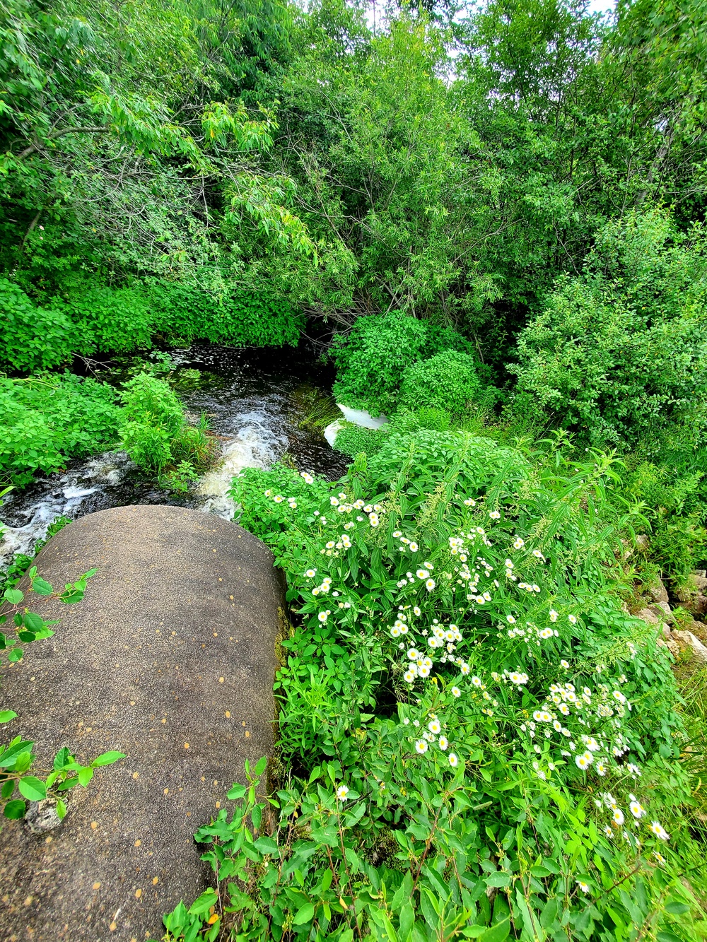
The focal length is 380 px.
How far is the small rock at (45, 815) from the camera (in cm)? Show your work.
Endpoints: (24, 819), (57, 809)
Real size ~ 10.7 cm
Apparent size = sqrt((57 - 24)**2 + (819 - 809)**2) = 34 px
Distance from the camera = focal length * real size / apparent size = 380 * 10.7 / 34 = 119.6 cm
